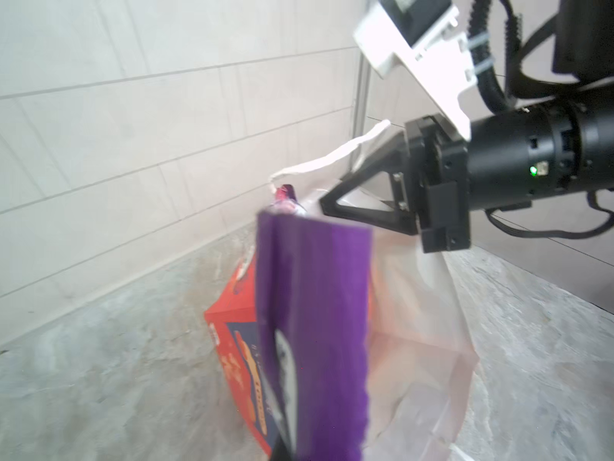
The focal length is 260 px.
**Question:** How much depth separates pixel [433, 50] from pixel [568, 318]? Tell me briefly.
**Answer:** I'd say 30.2 cm.

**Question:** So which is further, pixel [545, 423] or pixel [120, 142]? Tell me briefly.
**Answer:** My answer is pixel [120, 142].

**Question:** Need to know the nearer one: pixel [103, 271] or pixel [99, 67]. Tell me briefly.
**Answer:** Pixel [99, 67] is closer to the camera.

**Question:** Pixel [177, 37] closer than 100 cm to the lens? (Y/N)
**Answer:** Y

